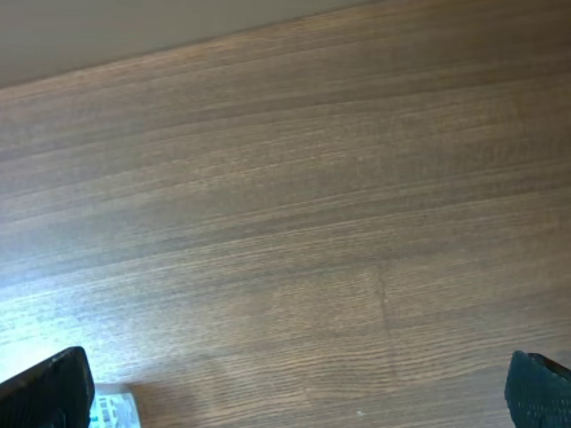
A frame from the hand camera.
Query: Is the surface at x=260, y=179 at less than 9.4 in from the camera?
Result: nope
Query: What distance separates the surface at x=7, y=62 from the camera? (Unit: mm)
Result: About 460 mm from the camera.
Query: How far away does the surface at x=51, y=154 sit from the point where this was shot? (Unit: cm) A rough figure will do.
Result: Maybe 46 cm.
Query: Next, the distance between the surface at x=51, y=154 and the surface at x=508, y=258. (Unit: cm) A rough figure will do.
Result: Approximately 46 cm.
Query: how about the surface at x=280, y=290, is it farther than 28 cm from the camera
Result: yep
